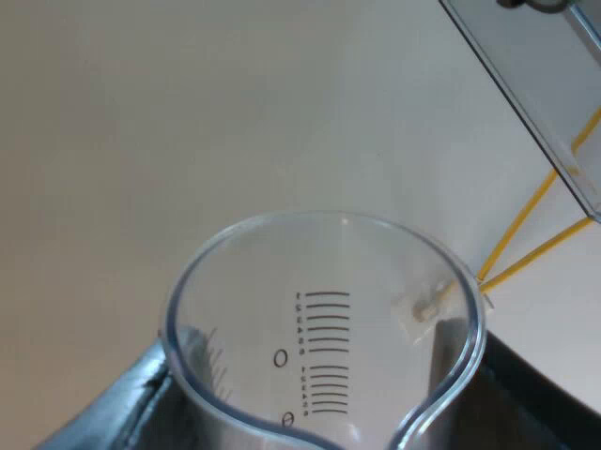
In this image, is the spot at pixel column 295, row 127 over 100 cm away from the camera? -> nope
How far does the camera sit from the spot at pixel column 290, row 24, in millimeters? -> about 733 mm
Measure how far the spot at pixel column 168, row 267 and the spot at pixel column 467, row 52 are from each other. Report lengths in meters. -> about 0.489 m
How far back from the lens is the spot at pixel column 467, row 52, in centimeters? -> about 76.5 cm
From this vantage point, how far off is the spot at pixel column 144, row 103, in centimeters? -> about 71.9 cm
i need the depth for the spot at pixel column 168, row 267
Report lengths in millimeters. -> about 752 mm
